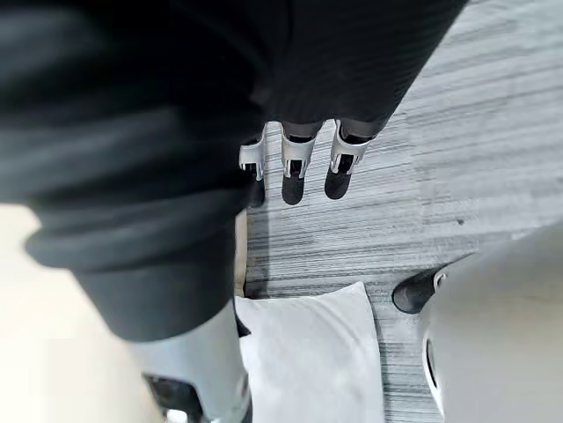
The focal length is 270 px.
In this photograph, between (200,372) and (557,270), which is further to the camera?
(557,270)

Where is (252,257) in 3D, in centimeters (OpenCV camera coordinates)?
(-5.4, 8.7, 65.8)

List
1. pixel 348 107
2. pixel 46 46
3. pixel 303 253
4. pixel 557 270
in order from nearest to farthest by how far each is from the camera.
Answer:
pixel 46 46, pixel 348 107, pixel 557 270, pixel 303 253

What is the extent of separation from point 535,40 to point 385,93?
2.313 ft

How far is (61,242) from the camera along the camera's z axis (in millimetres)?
49

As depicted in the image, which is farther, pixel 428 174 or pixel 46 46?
pixel 428 174

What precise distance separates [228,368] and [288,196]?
0.132 metres

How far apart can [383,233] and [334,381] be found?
0.303 metres

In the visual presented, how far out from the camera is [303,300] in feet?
1.893

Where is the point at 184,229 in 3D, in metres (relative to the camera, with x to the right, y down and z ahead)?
(-0.018, 0.001, 0.053)

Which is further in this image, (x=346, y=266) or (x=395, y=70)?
(x=346, y=266)

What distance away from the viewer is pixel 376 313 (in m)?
0.523

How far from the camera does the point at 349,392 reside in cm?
50.3

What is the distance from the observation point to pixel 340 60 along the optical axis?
0.211 ft

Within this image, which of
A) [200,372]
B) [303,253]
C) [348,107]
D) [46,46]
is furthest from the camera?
[303,253]

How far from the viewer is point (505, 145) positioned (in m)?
0.494

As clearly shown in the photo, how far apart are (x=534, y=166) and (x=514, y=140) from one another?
58mm

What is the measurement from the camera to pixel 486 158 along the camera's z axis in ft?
1.651

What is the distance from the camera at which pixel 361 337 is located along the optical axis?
52.1 cm

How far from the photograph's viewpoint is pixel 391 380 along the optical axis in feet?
1.612

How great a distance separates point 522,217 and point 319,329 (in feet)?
1.385

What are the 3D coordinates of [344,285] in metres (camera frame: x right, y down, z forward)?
(0.148, 0.131, 0.557)
